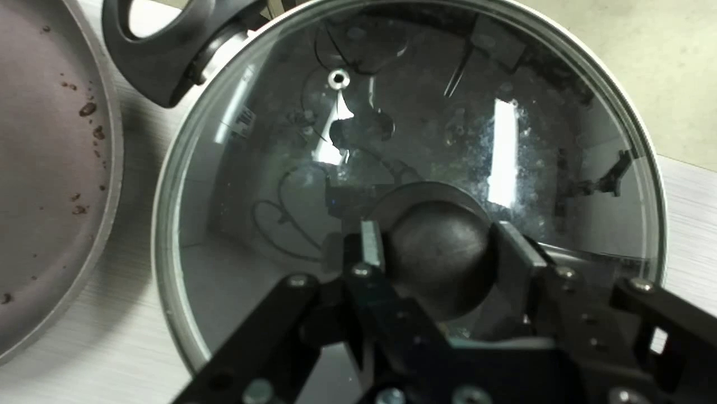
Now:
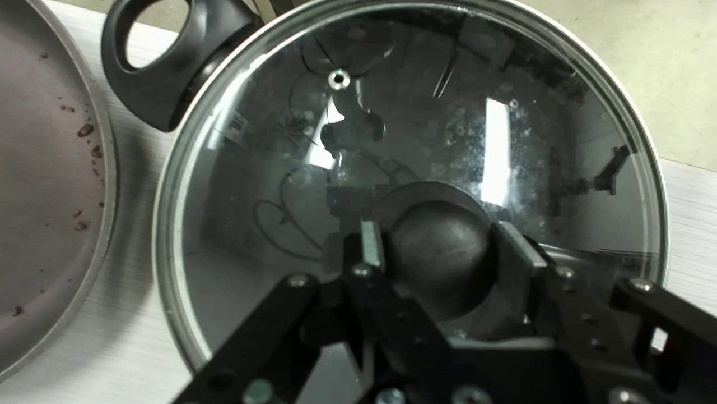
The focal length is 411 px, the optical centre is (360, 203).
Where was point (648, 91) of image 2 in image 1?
[637, 103]
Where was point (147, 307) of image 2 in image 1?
[144, 296]
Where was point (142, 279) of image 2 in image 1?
[141, 267]
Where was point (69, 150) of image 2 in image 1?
[69, 129]
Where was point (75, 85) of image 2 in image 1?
[79, 61]
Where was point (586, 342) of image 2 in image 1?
on the gripper
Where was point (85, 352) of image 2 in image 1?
[78, 344]
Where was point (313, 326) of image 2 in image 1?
on the gripper
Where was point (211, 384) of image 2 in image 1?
on the gripper
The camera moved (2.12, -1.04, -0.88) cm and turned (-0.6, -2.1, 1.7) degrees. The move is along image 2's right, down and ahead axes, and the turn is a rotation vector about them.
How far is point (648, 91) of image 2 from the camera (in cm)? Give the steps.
In image 1: (637, 103)
Lens distortion: small
With the camera's turn undone = (637, 103) rotated by (0.6, 2.1, -1.7) degrees = (657, 87)
Disparity in x = 657 - 648 = 9 px, too small to triangulate
Depth ≈ 131.3 cm
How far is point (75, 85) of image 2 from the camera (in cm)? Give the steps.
In image 1: (79, 61)
Lens distortion: small
With the camera's turn undone = (79, 61) rotated by (0.6, 2.1, -1.7) degrees = (96, 68)
Disparity in x = 96 - 75 = 21 px
Pixels from centre = 96 - 360 = -264 px
Depth = (focal length * move right - pixels from centre * move ahead) / disparity = (411 * 2.12 - (-264) * (-0.88)) / 21 = (871.32 - 232.32) / 21 = 639 / 21 = 30.4 cm
